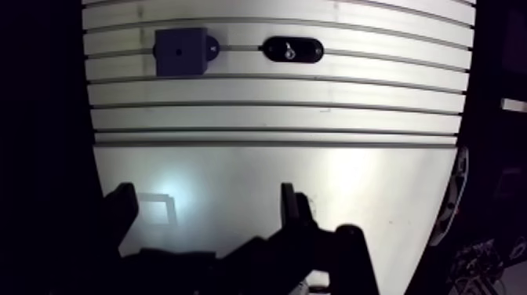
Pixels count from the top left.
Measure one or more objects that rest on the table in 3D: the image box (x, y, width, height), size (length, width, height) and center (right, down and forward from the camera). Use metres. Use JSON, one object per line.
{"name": "black oval mount", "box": [260, 36, 64, 28], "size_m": [0.103, 0.044, 0.052], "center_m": [0.051, -0.164, 0.485]}

